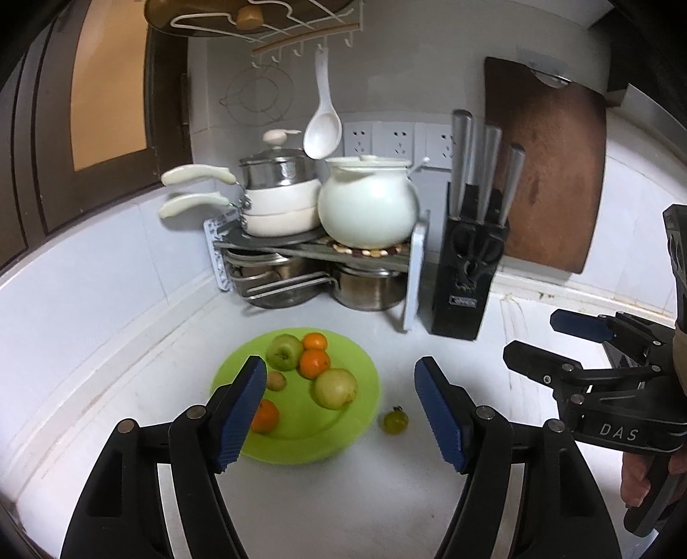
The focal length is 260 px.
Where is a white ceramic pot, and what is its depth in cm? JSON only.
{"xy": [369, 207], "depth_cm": 32.8}
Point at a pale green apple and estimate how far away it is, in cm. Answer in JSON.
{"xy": [336, 388], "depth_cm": 27.7}
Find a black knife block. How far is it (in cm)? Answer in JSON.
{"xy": [468, 267], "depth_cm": 33.5}
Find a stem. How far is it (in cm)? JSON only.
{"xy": [398, 409], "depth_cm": 27.4}
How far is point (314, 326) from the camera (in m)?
0.444
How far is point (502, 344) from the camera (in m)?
0.375
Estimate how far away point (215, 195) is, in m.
0.393
